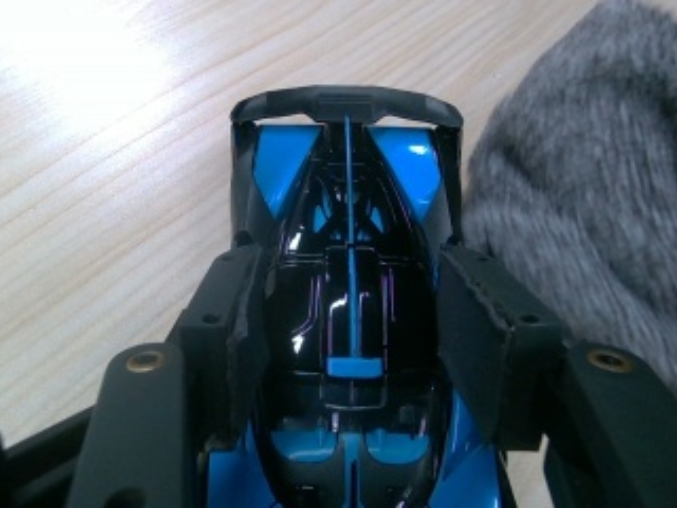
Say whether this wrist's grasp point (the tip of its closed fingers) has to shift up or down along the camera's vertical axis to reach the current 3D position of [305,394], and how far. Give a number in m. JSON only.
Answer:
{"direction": "down", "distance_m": 0.020}

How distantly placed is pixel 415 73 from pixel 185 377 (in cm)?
17.6

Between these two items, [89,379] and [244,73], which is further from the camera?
[244,73]

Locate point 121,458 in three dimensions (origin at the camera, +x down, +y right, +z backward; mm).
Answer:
(23, -24, -49)

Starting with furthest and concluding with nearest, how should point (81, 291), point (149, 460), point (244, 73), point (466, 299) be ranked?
1. point (244, 73)
2. point (81, 291)
3. point (466, 299)
4. point (149, 460)

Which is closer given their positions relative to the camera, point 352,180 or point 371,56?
point 352,180

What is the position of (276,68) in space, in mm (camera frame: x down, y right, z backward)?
(-80, -27, -195)

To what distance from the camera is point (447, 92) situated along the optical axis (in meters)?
0.195

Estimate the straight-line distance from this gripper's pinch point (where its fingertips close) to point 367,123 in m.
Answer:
0.044

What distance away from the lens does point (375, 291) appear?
0.093 metres

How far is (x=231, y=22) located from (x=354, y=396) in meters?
0.191

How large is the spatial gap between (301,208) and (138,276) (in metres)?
0.066

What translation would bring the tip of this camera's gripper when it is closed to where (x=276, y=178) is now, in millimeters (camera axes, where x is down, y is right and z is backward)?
(-26, -18, -3)

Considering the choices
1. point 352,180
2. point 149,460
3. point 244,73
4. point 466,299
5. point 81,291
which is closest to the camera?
point 149,460

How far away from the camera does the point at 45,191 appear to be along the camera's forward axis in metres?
0.153

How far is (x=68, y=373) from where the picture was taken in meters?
0.122

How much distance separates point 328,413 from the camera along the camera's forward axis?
0.086 m

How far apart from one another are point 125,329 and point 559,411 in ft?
0.371

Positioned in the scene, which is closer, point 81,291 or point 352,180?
point 352,180

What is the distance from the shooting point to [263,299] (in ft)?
0.302

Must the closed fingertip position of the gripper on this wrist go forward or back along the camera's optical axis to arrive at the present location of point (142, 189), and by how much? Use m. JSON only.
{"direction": "forward", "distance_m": 0.044}

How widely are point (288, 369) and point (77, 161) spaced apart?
0.411 feet

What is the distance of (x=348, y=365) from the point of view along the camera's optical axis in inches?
3.39

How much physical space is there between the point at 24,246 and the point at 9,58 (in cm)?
10.2

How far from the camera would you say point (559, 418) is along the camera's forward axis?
0.067 metres

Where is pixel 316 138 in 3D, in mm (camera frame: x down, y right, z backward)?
(-31, -6, -123)

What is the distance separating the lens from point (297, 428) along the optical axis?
8.6 cm
